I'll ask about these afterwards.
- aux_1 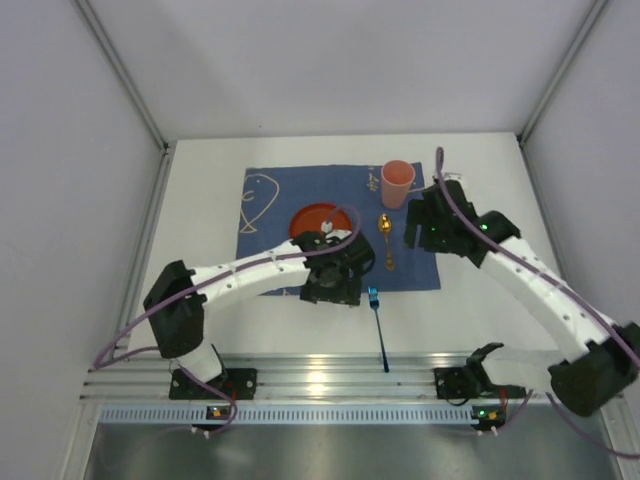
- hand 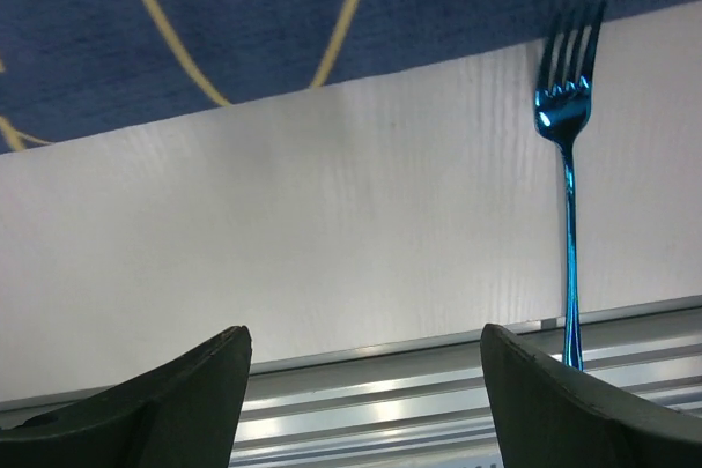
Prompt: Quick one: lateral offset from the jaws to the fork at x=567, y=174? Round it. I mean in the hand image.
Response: 9 centimetres right

